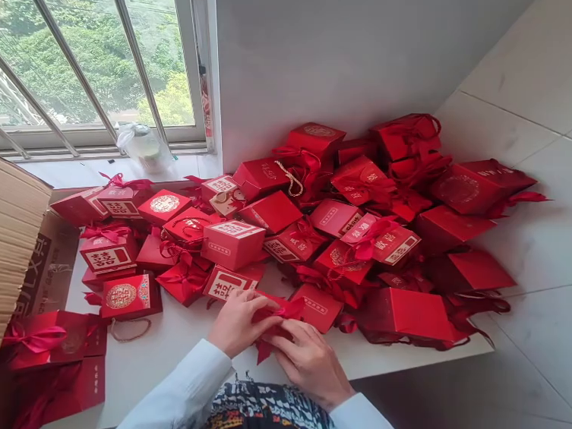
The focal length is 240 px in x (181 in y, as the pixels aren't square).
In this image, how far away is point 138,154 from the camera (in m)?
0.53

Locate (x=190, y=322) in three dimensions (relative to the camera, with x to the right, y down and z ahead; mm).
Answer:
(-226, 338, 554)

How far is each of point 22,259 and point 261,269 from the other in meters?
0.43

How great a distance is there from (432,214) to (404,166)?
13.9 cm

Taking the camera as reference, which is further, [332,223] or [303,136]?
[332,223]

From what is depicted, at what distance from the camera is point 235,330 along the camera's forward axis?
0.32 m

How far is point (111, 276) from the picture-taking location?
0.50 m

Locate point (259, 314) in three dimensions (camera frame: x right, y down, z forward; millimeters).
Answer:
(-47, 218, 402)

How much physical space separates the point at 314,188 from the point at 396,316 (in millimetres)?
351

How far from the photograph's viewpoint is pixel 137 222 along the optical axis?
0.58 m

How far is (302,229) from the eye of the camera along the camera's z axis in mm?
535

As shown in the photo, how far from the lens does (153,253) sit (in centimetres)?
52.3

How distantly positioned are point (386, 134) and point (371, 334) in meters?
0.55

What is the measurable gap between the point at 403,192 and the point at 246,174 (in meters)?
0.33

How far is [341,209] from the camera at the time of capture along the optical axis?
560 mm

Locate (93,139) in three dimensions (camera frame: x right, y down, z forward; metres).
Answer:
(-0.551, -0.286, 0.596)

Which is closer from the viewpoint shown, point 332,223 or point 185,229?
point 185,229

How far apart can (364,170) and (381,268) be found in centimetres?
32.0

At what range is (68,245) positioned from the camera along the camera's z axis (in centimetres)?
54.8

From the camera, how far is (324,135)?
500 mm
